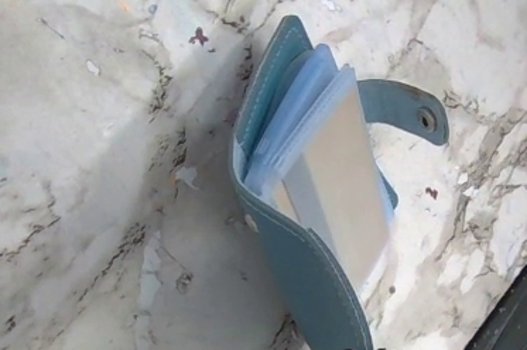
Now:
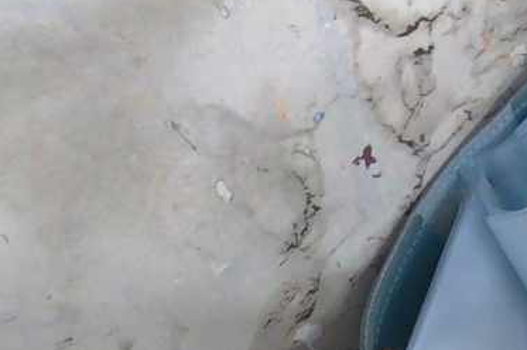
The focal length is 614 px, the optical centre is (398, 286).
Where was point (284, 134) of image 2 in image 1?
[129, 23]
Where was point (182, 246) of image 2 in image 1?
[71, 109]
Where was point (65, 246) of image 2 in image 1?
out of view
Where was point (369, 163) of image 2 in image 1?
[203, 41]
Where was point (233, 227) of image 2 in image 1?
[107, 94]
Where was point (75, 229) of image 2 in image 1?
out of view
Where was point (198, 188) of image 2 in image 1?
[73, 66]
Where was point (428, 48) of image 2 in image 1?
out of view
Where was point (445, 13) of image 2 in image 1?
out of view
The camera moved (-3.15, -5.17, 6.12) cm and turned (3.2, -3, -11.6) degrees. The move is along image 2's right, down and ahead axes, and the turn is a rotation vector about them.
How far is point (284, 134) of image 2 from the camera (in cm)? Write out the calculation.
Same point in image 1: (129, 23)
Lens distortion: small
Corrected for the turn = (129, 23) rotated by (-3.2, 3, 11.6) degrees = (224, 24)
Parallax in y = 24 − 134 = -110 px
Pixels from centre = 24 − 286 = -262 px
Depth = (focal length × move down − pixels from centre × move ahead) / parallax = (614 × (-5.17) − (-262) × 6.12) / (-110) = (-3174.38 − (-1603.44)) / (-110) = -1570.94 / (-110) = 14.3 cm
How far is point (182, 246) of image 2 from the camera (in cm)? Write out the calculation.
Same point in image 1: (71, 109)
Lens distortion: small
Corrected for the turn = (71, 109) rotated by (-3.2, 3, 11.6) degrees = (153, 93)
Parallax in y = 93 − 246 = -153 px
Pixels from centre = 93 − 286 = -193 px
Depth = (focal length × move down − pixels from centre × move ahead) / parallax = (614 × (-5.17) − (-193) × 6.12) / (-153) = (-3174.38 − (-1181.16)) / (-153) = -1993.22 / (-153) = 13.0 cm
